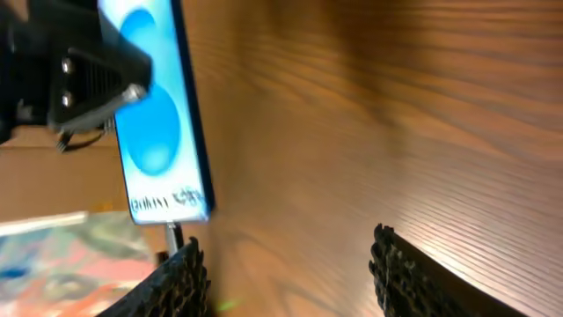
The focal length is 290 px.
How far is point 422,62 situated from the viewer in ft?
0.685

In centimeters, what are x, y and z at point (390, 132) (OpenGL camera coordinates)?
(8.9, 2.0, -22.8)

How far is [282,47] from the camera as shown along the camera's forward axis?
0.321 meters

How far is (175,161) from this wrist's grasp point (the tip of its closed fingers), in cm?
9.1

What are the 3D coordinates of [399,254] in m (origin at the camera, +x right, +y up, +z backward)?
(0.033, -0.026, -0.078)

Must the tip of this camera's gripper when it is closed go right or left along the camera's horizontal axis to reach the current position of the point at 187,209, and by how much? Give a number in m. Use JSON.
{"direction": "left", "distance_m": 0.050}

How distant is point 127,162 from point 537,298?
0.857ft

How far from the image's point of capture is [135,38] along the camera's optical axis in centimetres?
16.5

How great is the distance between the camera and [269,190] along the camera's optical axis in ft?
1.131

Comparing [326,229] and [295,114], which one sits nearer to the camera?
[326,229]

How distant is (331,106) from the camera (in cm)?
27.2

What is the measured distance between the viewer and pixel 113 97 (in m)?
0.166

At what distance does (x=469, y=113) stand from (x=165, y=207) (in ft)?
0.665

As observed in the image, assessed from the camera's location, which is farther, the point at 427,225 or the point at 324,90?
the point at 324,90

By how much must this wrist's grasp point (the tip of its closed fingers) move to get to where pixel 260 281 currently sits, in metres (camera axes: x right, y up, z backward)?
(-0.023, -0.123, -0.267)

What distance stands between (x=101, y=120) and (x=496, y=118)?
0.248m

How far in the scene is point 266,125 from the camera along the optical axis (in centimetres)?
34.6

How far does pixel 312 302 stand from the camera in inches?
11.66

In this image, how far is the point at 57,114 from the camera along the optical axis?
0.180 metres

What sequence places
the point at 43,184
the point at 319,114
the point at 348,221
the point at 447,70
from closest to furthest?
the point at 447,70 < the point at 348,221 < the point at 319,114 < the point at 43,184

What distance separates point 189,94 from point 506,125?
188mm

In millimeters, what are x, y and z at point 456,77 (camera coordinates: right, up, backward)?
(121, 54, -192)

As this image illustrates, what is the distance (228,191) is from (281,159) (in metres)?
0.125

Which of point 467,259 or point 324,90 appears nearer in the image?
point 467,259

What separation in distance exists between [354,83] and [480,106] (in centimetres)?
9.9

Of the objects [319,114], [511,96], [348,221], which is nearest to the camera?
[511,96]

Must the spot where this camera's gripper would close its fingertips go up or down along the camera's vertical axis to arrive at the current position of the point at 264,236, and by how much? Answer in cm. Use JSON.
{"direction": "down", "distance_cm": 6.3}
